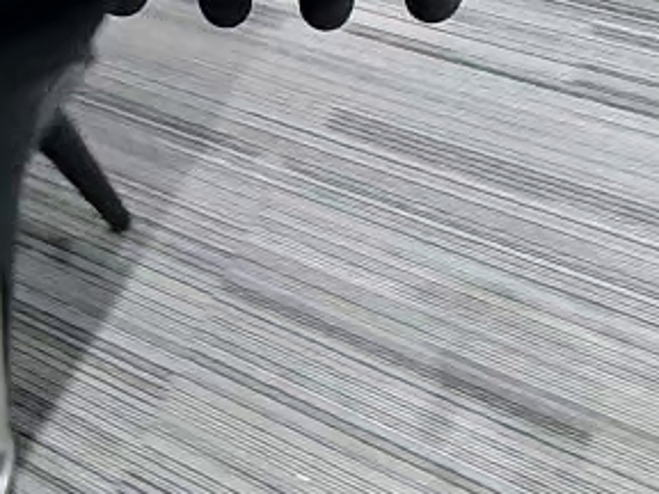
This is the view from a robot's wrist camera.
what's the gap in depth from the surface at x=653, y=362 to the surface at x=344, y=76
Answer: 4.3 in
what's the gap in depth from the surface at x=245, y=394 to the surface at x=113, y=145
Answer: 3.6 in
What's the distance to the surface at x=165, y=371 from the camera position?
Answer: 24.2 in
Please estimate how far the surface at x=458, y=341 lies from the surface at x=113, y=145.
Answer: 14.8 in
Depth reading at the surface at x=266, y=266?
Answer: 25.5 in
